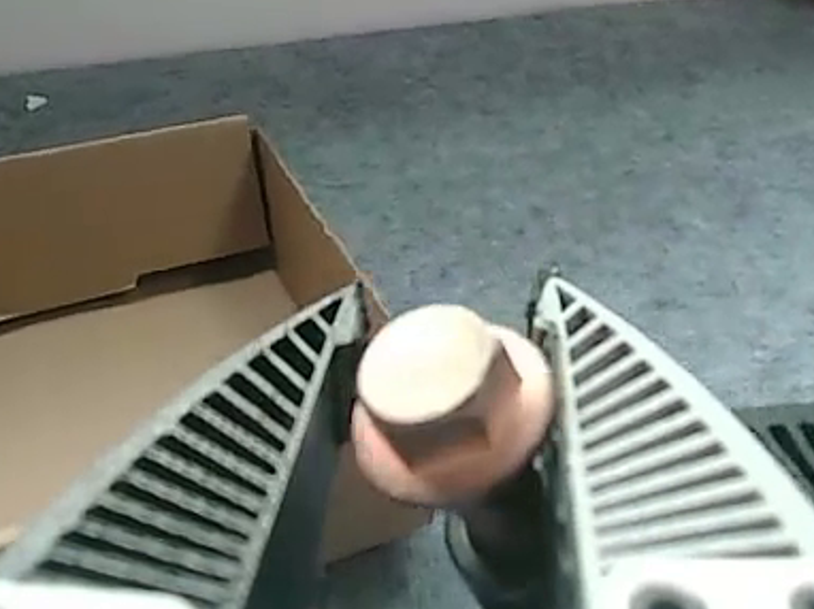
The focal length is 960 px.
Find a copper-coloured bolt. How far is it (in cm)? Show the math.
Position in the image: (437, 392)
Opposite edges: (358, 366), (531, 453)
Apparent size = sqrt((531 - 358)^2 + (453 - 366)^2) = 194 px
Actual size: about 2.2 cm
Depth = focal length * actual size / apparent size = 960 * 2.2 / 194 = 10.9 cm
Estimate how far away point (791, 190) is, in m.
0.442
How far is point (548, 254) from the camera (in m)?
0.386
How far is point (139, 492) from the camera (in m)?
0.091
